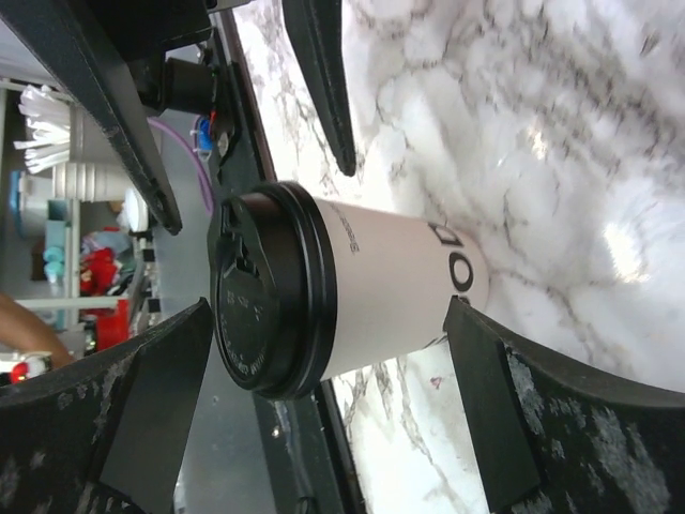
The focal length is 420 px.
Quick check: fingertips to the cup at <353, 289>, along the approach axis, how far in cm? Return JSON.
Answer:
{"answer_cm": 0.8}
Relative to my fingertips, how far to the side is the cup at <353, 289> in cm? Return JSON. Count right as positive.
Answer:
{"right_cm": 0.9}
